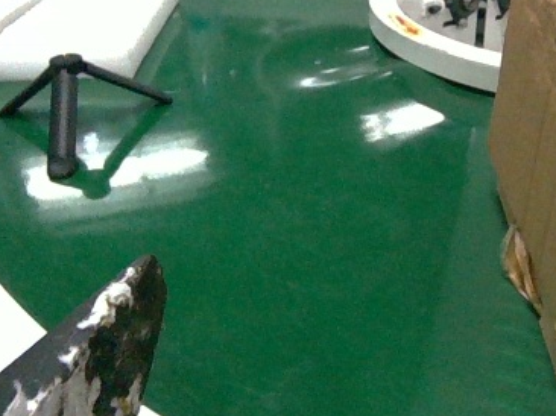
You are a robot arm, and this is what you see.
Prompt: Camera view: the conveyor @ [295, 213] left or right of the gripper?
Response: Left

Prompt: How far away along the pointing direction is the conveyor @ [295, 213] from the gripper fingertips, in meters?
Response: 0.32m

